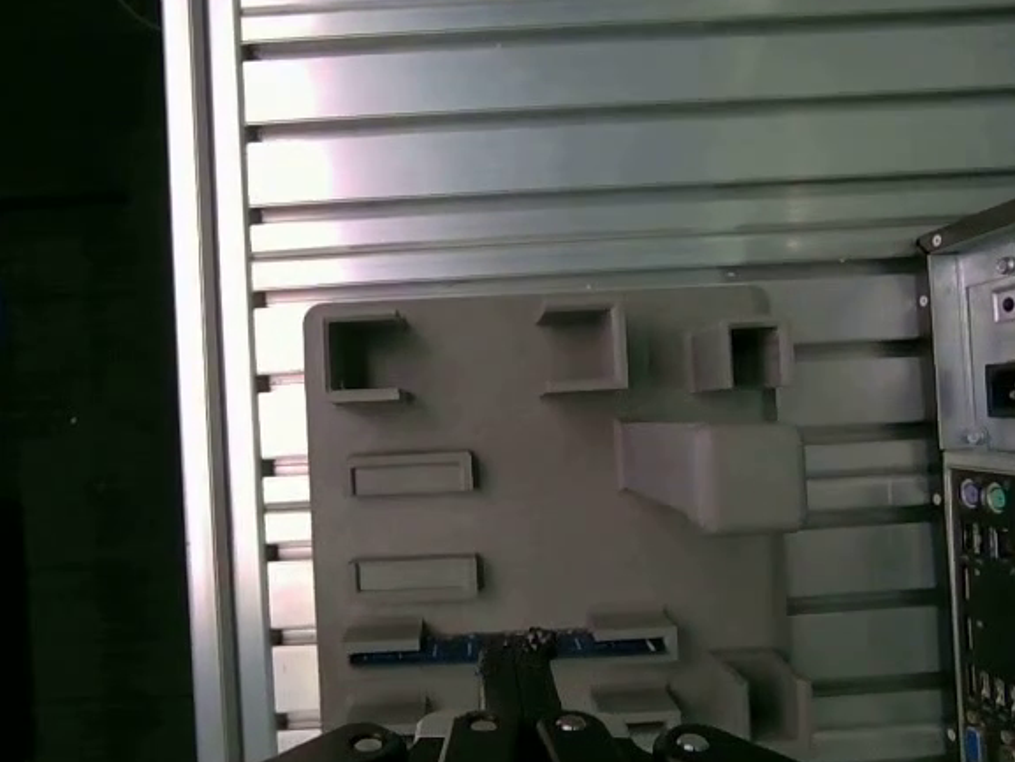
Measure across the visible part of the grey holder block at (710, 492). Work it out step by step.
Real span ~ 2.9 cm
Endpoints: (710, 424), (710, 532)
Span in the image = 532 - 424 = 108 px
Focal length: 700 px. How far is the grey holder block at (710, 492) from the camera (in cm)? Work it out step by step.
Depth = focal length * real span / span in the image = 700 * 2.9 / 108 = 18.8 cm
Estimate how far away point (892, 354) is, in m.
0.332
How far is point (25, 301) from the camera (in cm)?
115.8
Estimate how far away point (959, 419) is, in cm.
31.9
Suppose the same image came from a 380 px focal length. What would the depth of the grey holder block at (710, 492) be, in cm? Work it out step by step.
Depth = focal length * real span / span in the image = 380 * 2.9 / 108 = 10.2 cm
